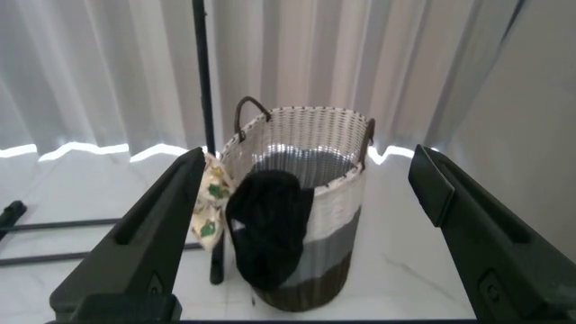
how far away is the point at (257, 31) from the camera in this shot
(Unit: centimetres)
approximately 114.8 centimetres

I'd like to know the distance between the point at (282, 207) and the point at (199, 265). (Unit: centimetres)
approximately 56.1 centimetres

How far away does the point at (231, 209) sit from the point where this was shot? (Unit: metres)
approximately 0.492 metres

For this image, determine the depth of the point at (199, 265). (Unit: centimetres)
approximately 91.7 centimetres

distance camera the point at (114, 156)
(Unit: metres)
approximately 1.326 metres

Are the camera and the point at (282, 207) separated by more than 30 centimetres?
yes

